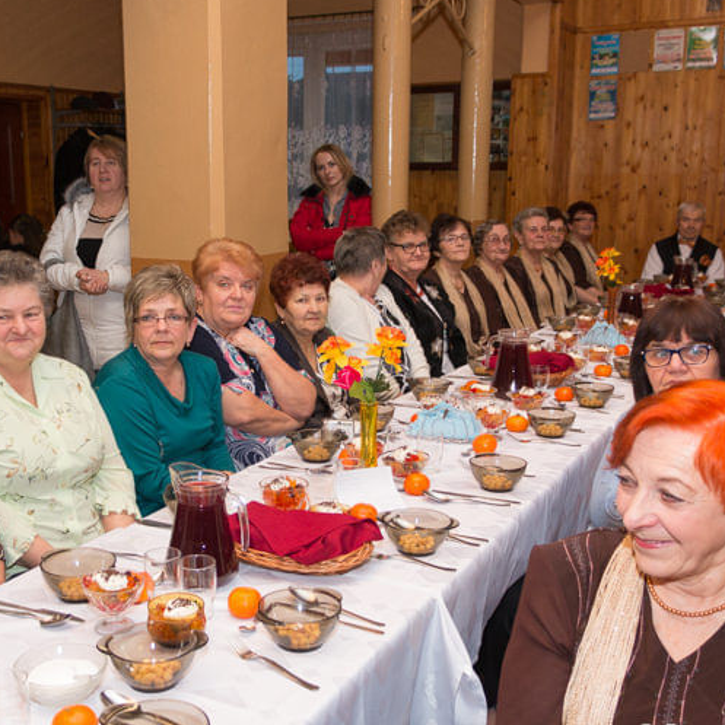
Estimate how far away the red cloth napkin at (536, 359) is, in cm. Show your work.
Opposite edges: (489, 357), (575, 363)
True size ≈ 32.1 cm
Size in pixels = √((575 - 489)² + (363 - 357)²) = 86 px
Focal length ≈ 890 px
Depth = focal length × true size / size in pixels = 890 × 32.1 / 86 = 332.2 cm
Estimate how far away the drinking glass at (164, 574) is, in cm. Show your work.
Opposite edges: (162, 547), (162, 592)
True size ≈ 7.7 cm
Size in pixels = 592 - 547 = 45 px
Depth = focal length × true size / size in pixels = 890 × 7.7 / 45 = 152.3 cm
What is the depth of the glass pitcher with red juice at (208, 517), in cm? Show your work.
Opposite edges: (222, 471), (220, 582)
True size ≈ 20.5 cm
Size in pixels = √((222 - 220)² + (582 - 471)²) = 111 px
Depth = focal length × true size / size in pixels = 890 × 20.5 / 111 = 164.4 cm
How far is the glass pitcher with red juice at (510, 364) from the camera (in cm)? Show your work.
Opposite edges: (507, 330), (514, 391)
True size ≈ 20.9 cm
Size in pixels = √((514 - 507)² + (391 - 330)²) = 61 px
Depth = focal length × true size / size in pixels = 890 × 20.9 / 61 = 304.9 cm
